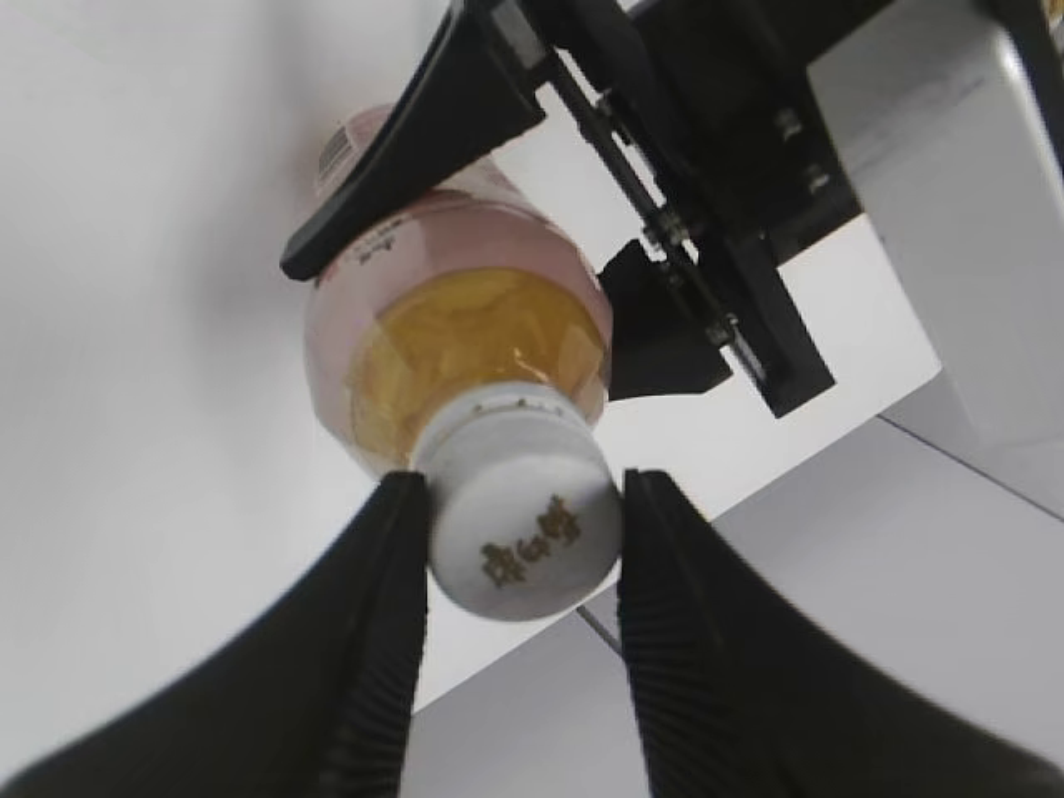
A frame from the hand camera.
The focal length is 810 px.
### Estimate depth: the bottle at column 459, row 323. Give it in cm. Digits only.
14.0

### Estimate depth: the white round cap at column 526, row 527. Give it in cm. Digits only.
11.2

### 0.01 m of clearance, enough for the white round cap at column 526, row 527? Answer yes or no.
no

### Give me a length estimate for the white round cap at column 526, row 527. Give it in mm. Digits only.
35

